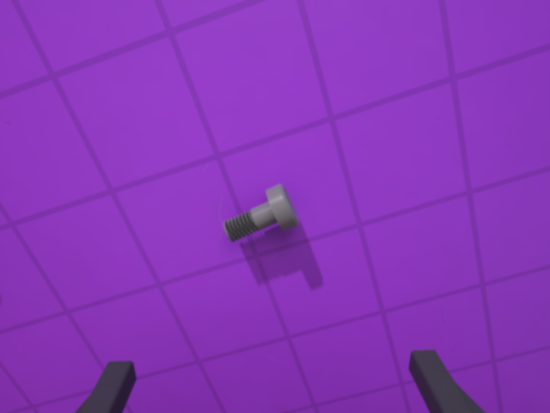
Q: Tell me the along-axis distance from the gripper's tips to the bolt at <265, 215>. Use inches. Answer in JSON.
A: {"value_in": 3.1}
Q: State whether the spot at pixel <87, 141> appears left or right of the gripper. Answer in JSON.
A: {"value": "left"}
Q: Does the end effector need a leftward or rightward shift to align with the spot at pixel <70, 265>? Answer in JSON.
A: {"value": "left"}
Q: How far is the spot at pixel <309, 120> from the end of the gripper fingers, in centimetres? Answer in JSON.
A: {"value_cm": 11.3}
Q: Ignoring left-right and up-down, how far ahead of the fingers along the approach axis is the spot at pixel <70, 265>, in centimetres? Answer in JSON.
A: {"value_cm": 9.6}
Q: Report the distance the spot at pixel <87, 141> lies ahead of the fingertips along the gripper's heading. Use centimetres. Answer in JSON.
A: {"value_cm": 9.6}
